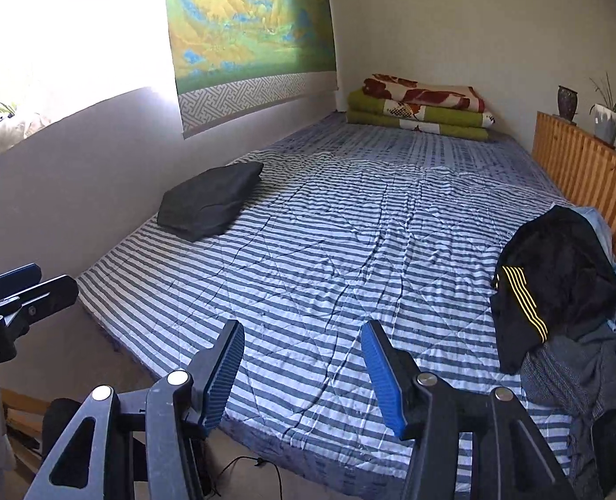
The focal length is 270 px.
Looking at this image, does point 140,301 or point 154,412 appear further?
point 140,301

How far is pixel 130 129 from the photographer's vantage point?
0.610m

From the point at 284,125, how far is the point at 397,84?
0.718m

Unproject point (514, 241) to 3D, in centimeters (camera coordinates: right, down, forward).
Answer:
(39.1, -1.7, 40.6)

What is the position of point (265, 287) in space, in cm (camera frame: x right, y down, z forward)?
(-7.3, 6.5, 46.7)

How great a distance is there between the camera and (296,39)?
1082 millimetres

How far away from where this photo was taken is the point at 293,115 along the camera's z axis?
4.313ft

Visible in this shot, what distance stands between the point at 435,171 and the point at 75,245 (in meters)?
1.102

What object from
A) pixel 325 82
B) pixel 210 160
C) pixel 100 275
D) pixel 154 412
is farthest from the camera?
pixel 325 82

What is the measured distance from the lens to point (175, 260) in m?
0.553

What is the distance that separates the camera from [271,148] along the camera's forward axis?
3.782ft

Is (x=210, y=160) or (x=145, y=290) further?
(x=210, y=160)

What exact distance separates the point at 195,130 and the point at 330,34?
1.272 metres

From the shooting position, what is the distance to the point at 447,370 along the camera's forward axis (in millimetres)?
303

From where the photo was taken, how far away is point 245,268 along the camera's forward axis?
512 millimetres

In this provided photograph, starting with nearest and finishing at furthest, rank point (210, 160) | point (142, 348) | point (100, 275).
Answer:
point (142, 348) < point (100, 275) < point (210, 160)

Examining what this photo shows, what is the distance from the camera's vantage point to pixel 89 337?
0.552 m

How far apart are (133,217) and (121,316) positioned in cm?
39.0

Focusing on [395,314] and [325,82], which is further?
[325,82]

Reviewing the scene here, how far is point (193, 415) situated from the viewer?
2.60 inches

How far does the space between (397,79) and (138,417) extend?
6.078ft

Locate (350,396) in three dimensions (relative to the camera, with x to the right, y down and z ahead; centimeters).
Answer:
(5.3, 17.9, 29.7)

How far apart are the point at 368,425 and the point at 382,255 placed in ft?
1.028
